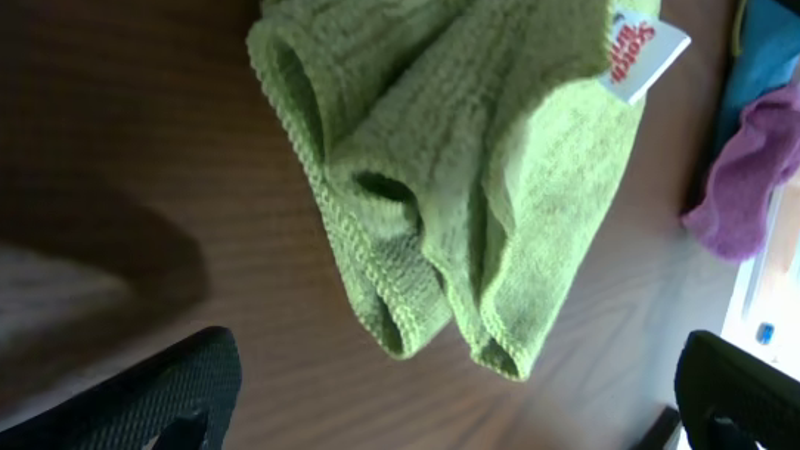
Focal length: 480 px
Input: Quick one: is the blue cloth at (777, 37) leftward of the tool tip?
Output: no
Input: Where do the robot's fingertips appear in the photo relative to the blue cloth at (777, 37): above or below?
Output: below
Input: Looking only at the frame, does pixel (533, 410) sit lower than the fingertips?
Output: yes
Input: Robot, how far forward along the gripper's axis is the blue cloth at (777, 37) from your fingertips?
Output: 13.7 in
